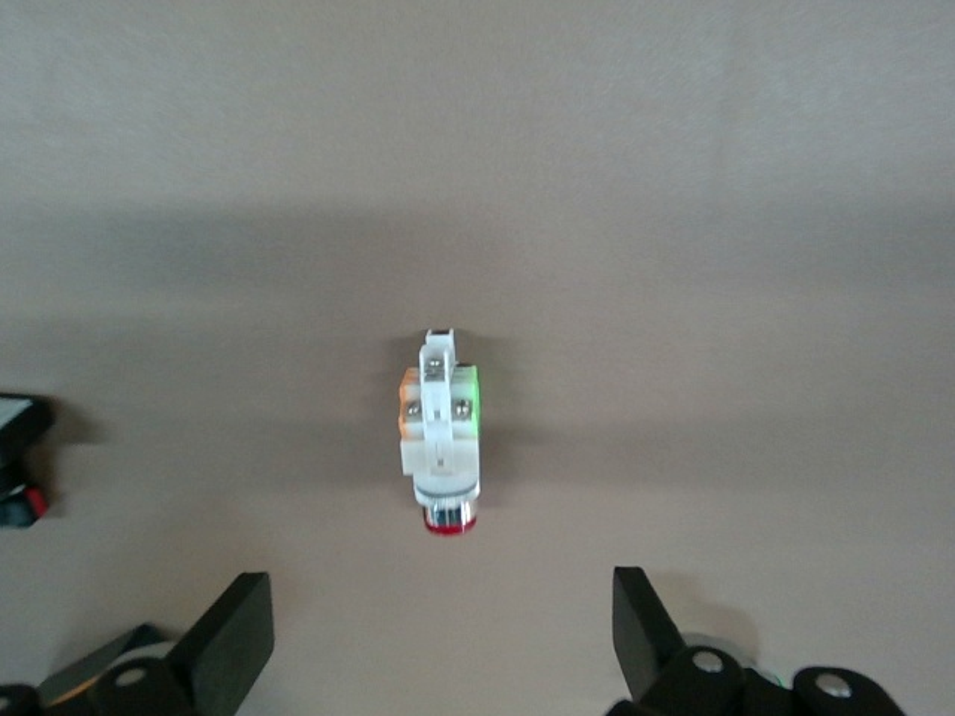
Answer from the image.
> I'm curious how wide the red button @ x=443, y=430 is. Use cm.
3.0 centimetres.
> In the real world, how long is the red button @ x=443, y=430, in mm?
84 millimetres.
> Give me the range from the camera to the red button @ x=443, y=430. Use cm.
22.1 centimetres.
